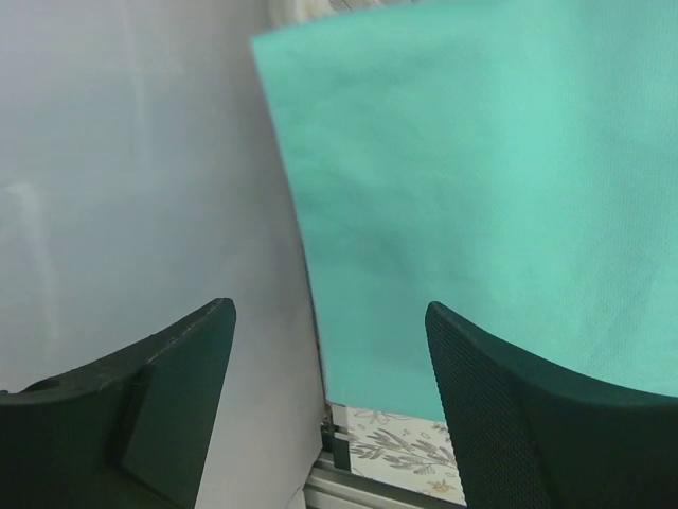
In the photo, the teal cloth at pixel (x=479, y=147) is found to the right of the gripper.
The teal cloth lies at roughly 18.2cm from the camera.
